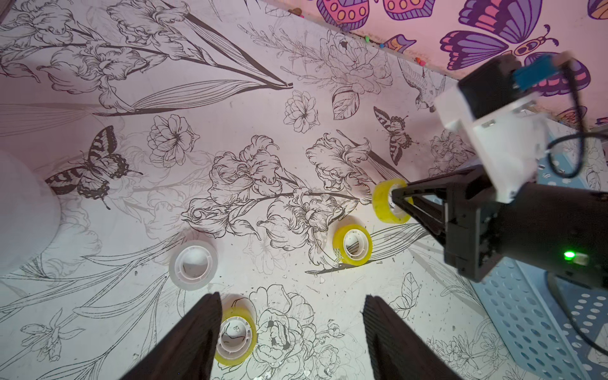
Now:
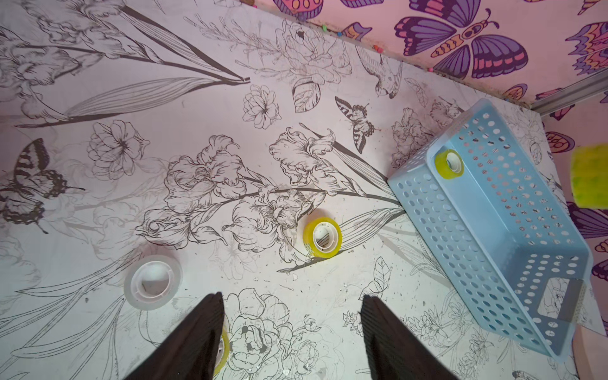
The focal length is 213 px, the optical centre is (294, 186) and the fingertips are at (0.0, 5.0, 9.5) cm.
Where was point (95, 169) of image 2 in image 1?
[152, 157]
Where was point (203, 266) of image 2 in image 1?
[237, 256]
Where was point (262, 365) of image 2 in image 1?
[284, 361]
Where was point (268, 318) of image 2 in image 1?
[293, 317]
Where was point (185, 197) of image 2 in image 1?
[226, 190]
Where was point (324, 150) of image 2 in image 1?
[359, 158]
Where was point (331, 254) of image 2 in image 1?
[359, 262]
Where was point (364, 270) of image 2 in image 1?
[392, 284]
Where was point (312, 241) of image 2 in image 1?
[342, 247]
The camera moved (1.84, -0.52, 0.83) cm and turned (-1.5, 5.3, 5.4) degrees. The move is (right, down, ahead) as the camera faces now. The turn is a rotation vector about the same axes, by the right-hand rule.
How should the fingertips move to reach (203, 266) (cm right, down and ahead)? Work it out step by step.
Same point in image 1: (237, 256)
Lens distortion: small
Corrected for the turn = (237, 256) rotated by (1.5, -5.3, -5.4) degrees = (223, 258)
Disparity in x = 223 - 203 = 20 px
Pixels from centre = 223 - 294 = -71 px
Depth = (focal length * move right - pixels from centre * move ahead) / disparity = (213 * 1.84 - (-71) * 0.83) / 20 = (391.92 - (-58.93)) / 20 = 450.85 / 20 = 22.5 cm
Right of the camera: about -9.6 cm
Down from the camera: about 7.9 cm
Offset = (right, down, depth) - fingertips = (-9.6, 7.9, 22.5) - (0.0, 5.0, 9.5) = (-9.6, 2.9, 13.0) cm
Between the fingers? no
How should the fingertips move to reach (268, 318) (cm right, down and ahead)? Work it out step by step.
Same point in image 1: (293, 317)
Lens distortion: small
Corrected for the turn = (293, 317) rotated by (1.5, -5.3, -5.4) degrees = (285, 310)
Disparity in x = 285 - 268 = 17 px
Pixels from centre = 285 - 294 = -9 px
Depth = (focal length * move right - pixels from centre * move ahead) / disparity = (213 * 1.84 - (-9) * 0.83) / 17 = (391.92 - (-7.47)) / 17 = 399.39 / 17 = 23.5 cm
Right of the camera: about -2.8 cm
Down from the camera: about 13.7 cm
Offset = (right, down, depth) - fingertips = (-2.8, 13.7, 23.5) - (0.0, 5.0, 9.5) = (-2.8, 8.7, 14.0) cm
Between the fingers? no
